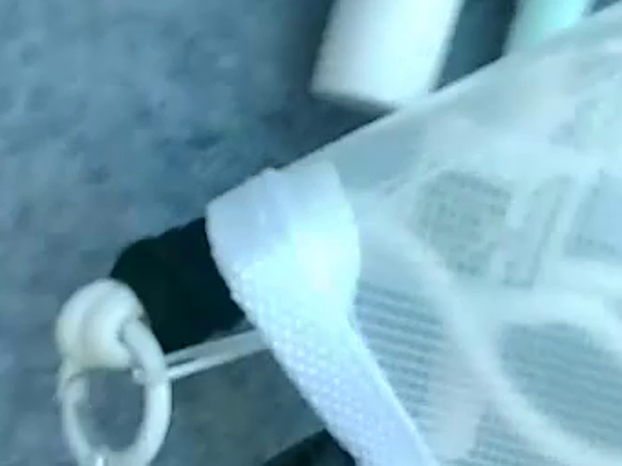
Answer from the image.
How far does the camera sit from point (502,0)? Tell me briefly. Around 14.9cm.
Any idea how far point (502,0) is from point (8,13)? Tell me briefly. Somewhere around 8.5cm.
What's the camera depth reading for point (8,13)? Tell me briefly. I'd estimate 15.2cm.
What distance separates point (493,454) from the camera? Tell me briefly. 13.9cm from the camera.
What's the spatial distance between point (568,317) and point (493,454)? Tell me briefly. 2.7cm
